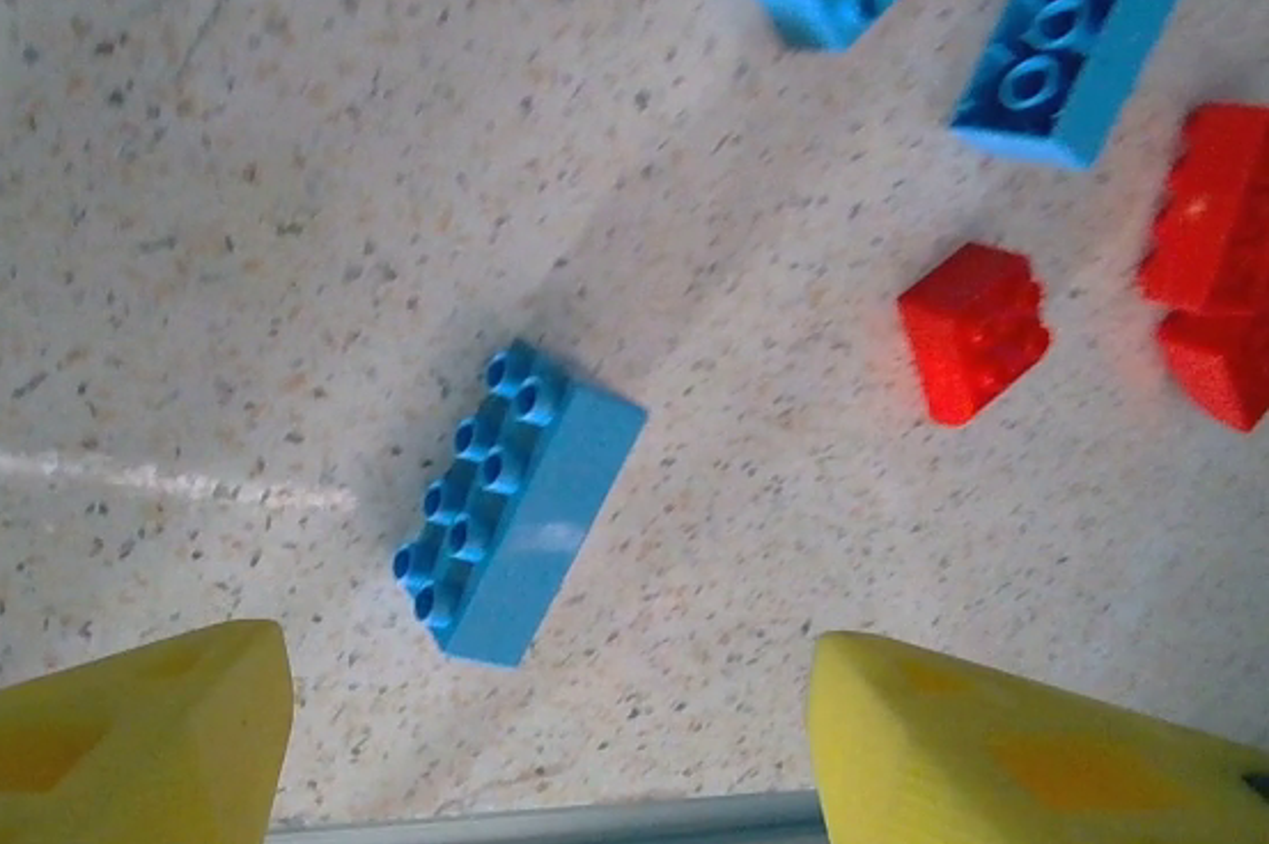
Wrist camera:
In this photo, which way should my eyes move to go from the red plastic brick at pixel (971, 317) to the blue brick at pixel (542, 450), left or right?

Left

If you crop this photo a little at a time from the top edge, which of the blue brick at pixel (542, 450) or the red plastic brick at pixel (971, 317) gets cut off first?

The red plastic brick

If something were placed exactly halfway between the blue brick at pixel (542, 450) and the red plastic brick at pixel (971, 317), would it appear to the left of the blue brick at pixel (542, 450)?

No

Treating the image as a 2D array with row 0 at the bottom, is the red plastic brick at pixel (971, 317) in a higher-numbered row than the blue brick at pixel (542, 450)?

Yes

